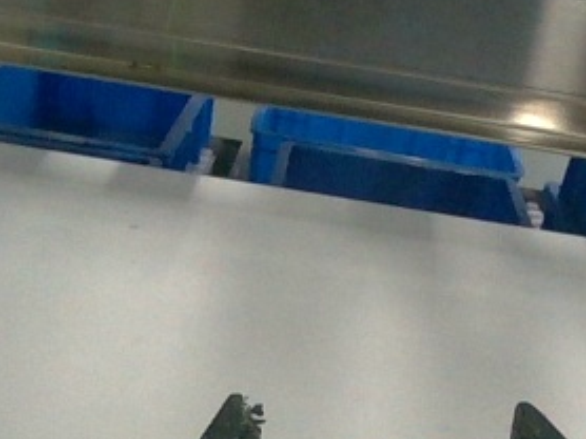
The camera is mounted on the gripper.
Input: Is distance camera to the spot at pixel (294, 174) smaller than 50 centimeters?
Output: No.
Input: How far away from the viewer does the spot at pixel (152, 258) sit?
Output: About 0.499 meters.
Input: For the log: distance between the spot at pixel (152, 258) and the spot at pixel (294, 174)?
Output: About 0.694 meters.
